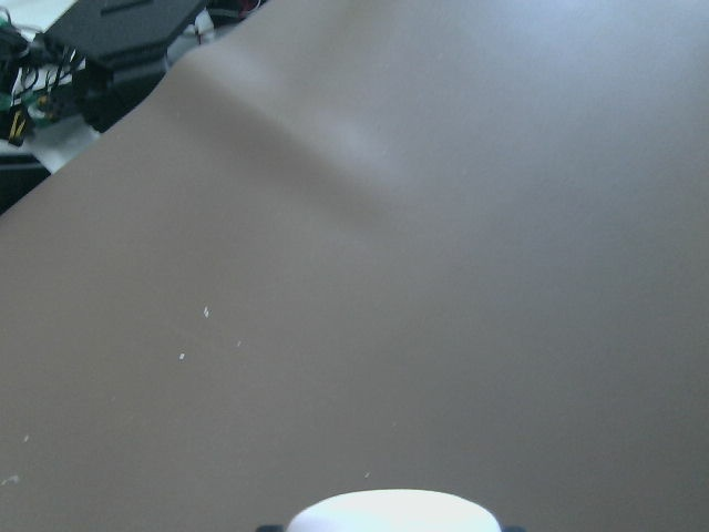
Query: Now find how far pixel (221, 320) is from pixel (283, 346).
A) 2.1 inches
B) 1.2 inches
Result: A)
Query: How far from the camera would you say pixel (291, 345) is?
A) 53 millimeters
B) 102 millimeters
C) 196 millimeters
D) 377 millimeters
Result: D)
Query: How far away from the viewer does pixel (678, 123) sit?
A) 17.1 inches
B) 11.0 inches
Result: A)
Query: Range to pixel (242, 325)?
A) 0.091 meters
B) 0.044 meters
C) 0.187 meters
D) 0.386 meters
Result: D)
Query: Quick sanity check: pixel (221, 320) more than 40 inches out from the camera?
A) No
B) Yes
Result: A)
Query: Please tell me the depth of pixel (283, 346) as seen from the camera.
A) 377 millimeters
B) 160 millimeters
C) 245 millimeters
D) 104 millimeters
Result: A)
